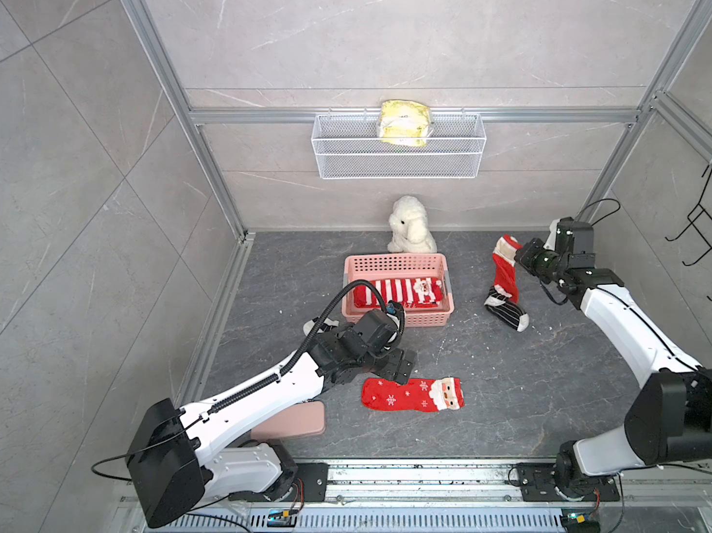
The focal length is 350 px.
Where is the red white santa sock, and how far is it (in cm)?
(406, 291), 102.2 cm
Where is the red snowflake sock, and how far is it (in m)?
(426, 396), 0.858 m
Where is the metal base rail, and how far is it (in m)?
(694, 500), 0.741 m
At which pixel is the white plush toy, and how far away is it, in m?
(408, 220), 0.983 m
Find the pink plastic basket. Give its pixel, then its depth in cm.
(356, 266), 107.7 cm
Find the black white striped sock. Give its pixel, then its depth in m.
(310, 326), 0.985 m
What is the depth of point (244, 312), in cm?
102.8
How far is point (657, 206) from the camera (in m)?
0.927
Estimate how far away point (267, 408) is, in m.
0.476
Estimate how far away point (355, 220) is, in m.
1.275
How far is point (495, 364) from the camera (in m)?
0.929
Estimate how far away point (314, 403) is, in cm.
83.9
